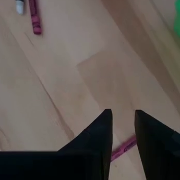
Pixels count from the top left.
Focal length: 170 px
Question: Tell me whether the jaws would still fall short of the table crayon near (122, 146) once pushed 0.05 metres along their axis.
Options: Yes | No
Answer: Yes

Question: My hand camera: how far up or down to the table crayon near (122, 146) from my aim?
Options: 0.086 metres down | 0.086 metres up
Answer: 0.086 metres down

